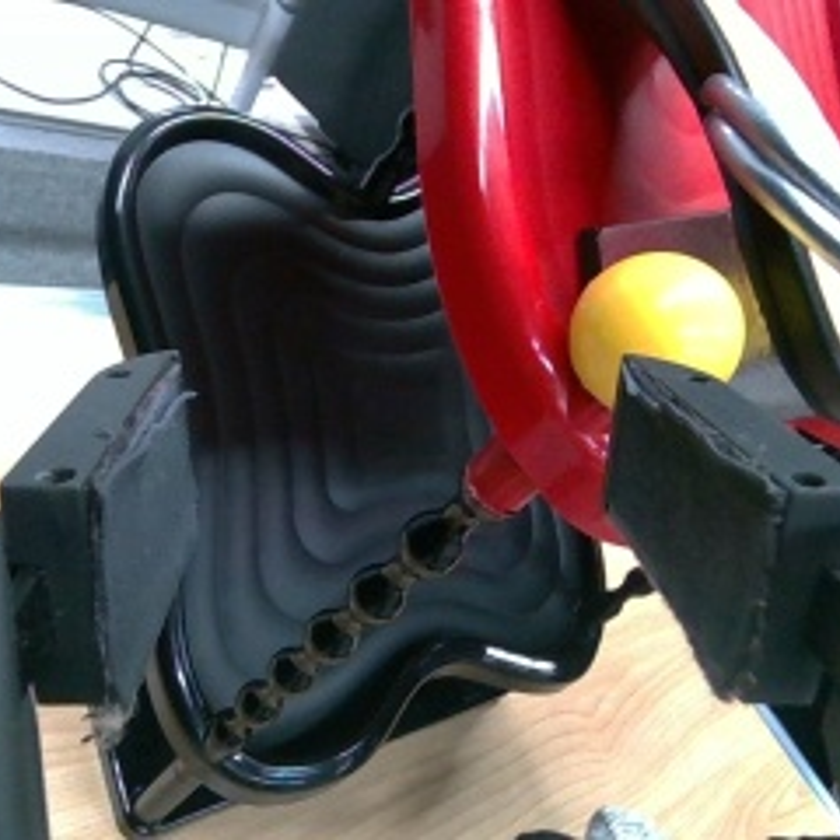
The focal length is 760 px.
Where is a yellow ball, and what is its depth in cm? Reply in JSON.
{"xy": [659, 309], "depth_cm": 13.7}
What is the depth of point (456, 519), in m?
0.182
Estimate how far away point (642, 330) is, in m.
0.137
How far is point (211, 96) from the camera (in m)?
2.169
